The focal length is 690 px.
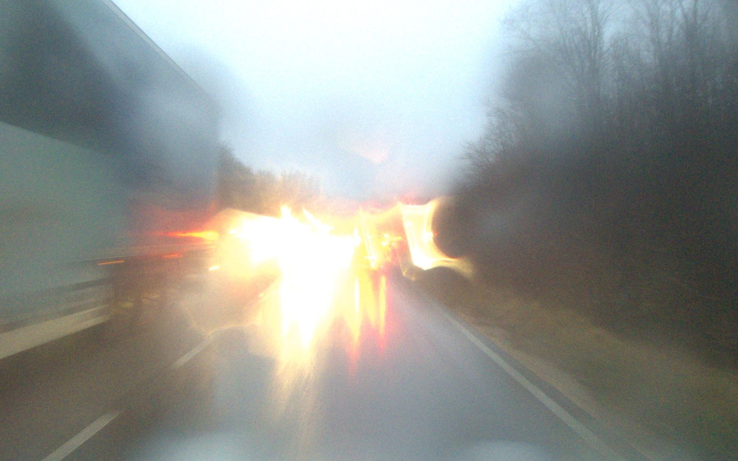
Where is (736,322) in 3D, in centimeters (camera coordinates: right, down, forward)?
(686, 163, 1287)

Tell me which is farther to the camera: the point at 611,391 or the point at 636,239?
the point at 636,239

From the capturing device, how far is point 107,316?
8052mm

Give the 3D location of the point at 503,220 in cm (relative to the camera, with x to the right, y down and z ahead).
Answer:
(618, -45, 3144)

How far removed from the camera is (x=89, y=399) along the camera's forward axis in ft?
20.4

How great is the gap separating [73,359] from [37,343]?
629 millimetres

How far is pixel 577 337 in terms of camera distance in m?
9.86

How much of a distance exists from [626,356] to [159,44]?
7.55m

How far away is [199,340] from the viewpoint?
9.48 meters

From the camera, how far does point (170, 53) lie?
10.2 m

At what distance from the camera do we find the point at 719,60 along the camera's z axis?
16.6 meters

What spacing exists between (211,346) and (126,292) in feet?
4.30

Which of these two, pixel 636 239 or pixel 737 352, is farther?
pixel 636 239

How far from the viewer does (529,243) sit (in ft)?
96.3

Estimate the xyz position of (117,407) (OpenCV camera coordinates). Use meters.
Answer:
(-2.27, 1.53, 6.20)

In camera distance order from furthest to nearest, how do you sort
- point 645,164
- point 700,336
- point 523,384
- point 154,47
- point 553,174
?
point 553,174
point 645,164
point 700,336
point 154,47
point 523,384

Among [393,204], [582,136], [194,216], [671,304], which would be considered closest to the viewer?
[194,216]

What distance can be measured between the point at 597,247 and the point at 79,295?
16.9 m

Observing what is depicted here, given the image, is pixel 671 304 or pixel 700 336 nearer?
pixel 700 336

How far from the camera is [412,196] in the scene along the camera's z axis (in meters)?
73.5

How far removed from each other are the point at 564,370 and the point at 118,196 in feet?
18.5

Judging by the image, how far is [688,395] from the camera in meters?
6.63

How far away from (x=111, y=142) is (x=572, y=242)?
16531 millimetres
